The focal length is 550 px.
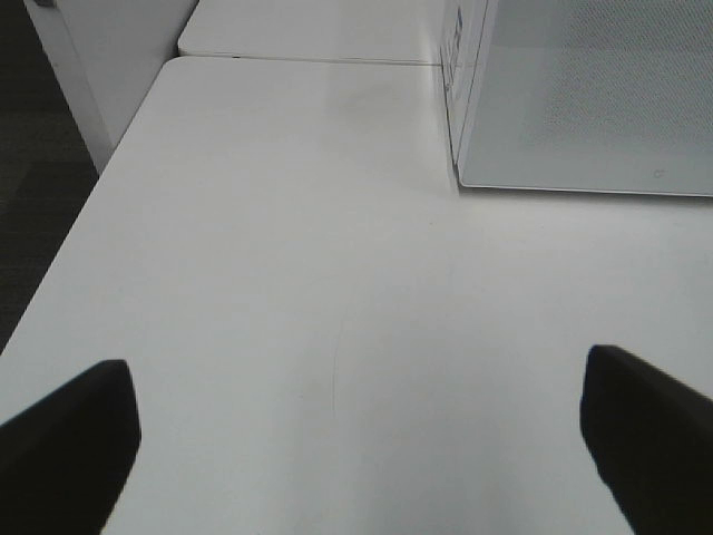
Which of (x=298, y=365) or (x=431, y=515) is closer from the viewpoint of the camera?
(x=431, y=515)

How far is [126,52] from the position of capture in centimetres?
59.5

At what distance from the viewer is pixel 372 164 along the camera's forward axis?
0.571m

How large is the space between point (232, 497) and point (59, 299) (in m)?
0.224

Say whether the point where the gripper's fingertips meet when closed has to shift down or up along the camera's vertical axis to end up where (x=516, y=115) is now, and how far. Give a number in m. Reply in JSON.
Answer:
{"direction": "up", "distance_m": 0.141}

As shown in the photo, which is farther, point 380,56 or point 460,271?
point 380,56

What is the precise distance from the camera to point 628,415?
0.337 feet

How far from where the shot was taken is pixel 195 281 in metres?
0.463

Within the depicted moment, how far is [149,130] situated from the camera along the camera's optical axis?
0.605 meters

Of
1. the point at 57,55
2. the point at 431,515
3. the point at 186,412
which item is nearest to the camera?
the point at 431,515

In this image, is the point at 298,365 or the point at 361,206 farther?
the point at 361,206

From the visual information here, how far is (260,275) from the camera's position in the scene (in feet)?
1.536

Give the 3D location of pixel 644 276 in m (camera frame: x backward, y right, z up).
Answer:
(-0.473, 0.247, -0.029)

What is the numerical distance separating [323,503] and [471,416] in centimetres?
11.6

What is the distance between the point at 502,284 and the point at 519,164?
0.390 feet

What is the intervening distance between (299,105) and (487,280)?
1.030 ft

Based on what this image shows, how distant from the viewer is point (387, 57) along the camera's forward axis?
28.27 inches

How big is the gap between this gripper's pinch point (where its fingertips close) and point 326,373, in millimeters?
292

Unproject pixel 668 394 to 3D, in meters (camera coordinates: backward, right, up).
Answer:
(-0.095, 0.054, -0.026)

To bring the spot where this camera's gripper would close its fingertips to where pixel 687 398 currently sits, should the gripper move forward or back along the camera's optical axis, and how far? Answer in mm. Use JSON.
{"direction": "back", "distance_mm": 27}

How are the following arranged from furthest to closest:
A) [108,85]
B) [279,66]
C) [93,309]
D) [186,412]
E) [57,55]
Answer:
[279,66], [108,85], [57,55], [93,309], [186,412]

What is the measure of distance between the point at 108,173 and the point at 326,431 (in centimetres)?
35.2

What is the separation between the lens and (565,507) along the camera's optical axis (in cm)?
34.4

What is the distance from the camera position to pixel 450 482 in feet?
1.160

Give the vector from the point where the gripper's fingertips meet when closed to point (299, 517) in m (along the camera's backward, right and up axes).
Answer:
(-0.218, -0.034, -0.136)

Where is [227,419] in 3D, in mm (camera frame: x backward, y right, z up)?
(-381, -87, -121)

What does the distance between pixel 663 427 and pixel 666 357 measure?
0.379 metres
